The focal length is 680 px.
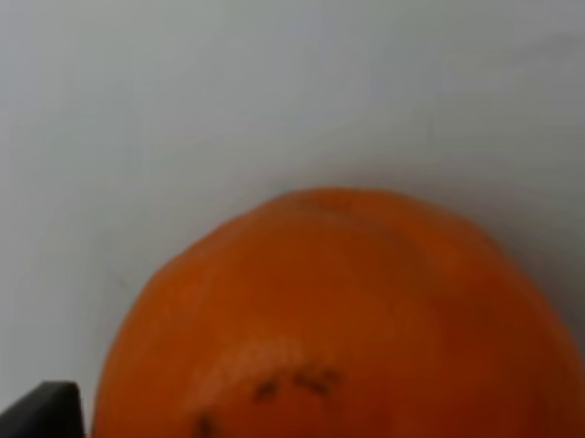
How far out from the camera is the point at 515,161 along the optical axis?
12.2 cm

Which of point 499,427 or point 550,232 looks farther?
point 550,232

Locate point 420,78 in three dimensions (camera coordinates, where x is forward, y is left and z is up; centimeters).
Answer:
(12.0, -2.2, 2.5)

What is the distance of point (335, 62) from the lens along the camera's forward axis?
0.12 metres

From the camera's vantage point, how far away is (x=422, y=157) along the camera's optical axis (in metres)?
0.12

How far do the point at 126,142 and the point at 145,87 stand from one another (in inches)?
0.43

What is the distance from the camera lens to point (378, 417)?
7.8 cm

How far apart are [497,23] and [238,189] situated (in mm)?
54

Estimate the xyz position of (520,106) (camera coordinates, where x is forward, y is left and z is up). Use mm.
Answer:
(120, -40, 20)

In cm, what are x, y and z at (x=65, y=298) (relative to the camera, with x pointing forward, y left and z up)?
(13.7, 4.5, -1.6)

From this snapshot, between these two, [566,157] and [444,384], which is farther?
[566,157]

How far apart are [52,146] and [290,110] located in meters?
0.05

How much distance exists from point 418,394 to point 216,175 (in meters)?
0.07

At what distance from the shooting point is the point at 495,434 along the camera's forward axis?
0.258 feet

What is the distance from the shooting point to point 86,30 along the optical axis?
0.12 m

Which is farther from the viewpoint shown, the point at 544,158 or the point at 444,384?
the point at 544,158

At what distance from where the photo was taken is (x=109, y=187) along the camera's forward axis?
0.13 m

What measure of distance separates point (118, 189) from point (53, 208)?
0.045ft

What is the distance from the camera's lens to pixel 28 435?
94 mm

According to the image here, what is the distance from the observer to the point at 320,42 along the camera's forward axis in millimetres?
121

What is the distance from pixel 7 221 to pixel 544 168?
0.334 feet
